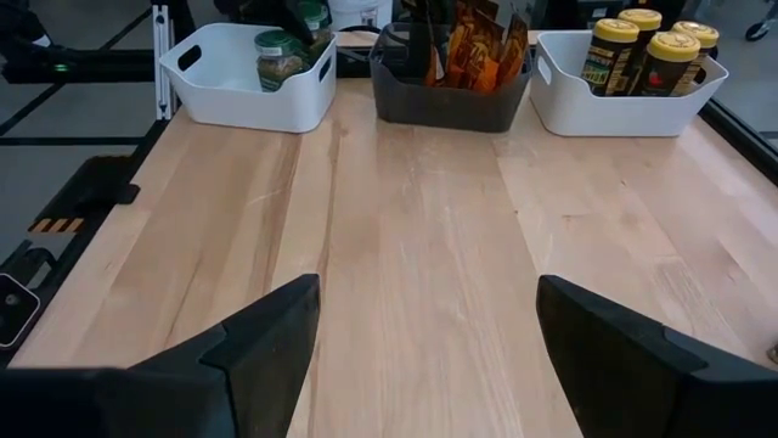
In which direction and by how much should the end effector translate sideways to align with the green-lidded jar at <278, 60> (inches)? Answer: Something like 5.7 in to the left.
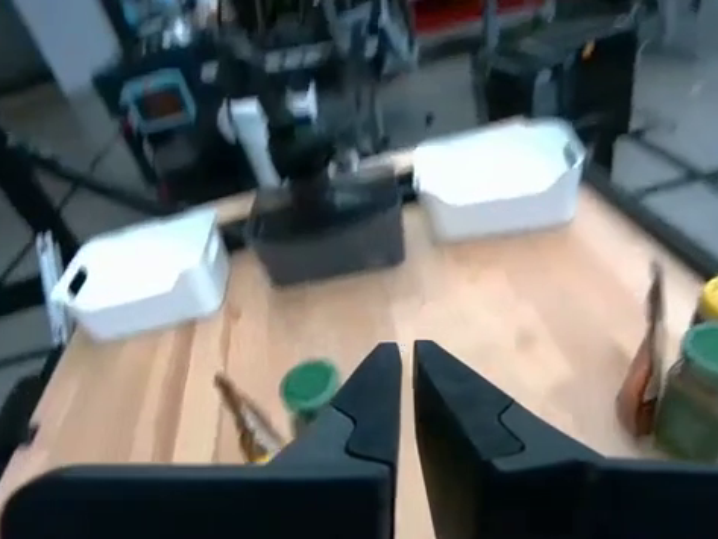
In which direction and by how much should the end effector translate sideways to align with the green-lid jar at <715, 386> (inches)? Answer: Something like 7.9 in to the right.
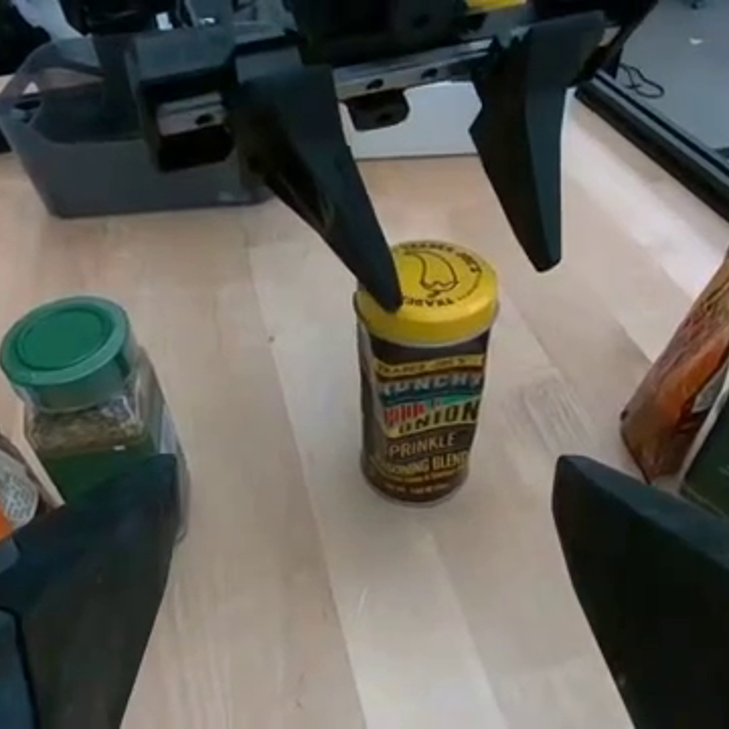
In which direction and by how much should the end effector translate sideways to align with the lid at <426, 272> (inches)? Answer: Something like 1.2 in to the right.
